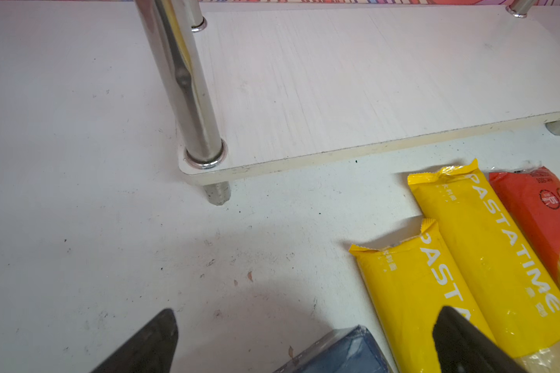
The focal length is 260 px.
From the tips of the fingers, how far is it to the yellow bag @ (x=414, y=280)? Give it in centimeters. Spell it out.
Fifteen centimetres.
